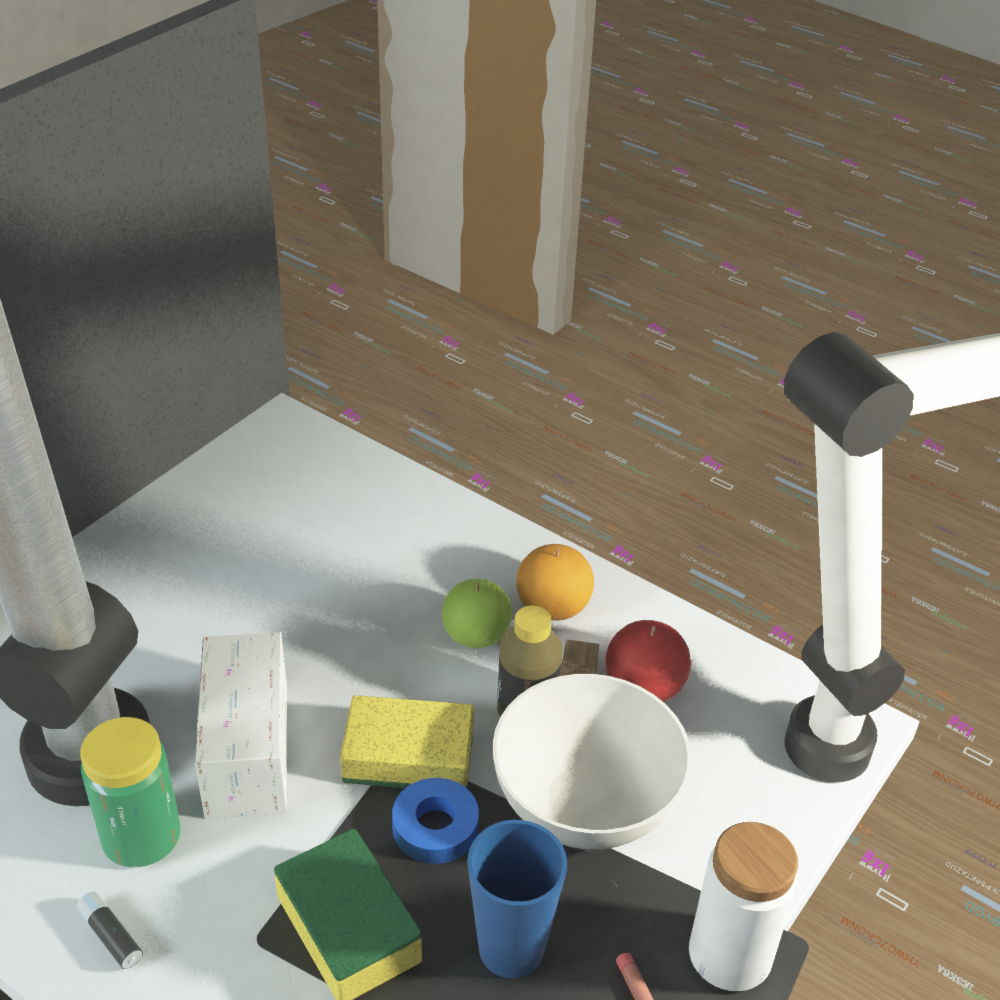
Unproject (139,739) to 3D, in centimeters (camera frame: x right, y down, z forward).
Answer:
(-26.9, 17.8, 103.6)

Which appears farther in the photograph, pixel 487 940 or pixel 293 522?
pixel 293 522

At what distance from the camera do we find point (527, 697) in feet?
3.758

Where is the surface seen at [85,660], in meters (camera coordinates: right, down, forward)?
(-0.312, 0.121, 1.048)

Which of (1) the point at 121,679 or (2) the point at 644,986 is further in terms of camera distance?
(1) the point at 121,679

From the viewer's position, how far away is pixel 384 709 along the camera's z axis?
3.829 feet

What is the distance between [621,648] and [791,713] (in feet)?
0.506

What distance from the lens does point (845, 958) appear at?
6.079 feet

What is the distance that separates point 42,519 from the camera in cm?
96.6

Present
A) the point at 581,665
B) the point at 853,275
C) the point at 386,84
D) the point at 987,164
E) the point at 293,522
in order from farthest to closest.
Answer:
the point at 987,164
the point at 853,275
the point at 386,84
the point at 293,522
the point at 581,665

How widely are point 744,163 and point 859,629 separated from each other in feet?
8.631

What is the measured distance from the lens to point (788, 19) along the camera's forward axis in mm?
4156

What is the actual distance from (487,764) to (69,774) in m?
0.339

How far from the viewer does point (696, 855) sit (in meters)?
1.114

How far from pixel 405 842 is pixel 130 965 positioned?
0.222 metres

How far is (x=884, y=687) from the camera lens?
1.106 metres

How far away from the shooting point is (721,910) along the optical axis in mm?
963
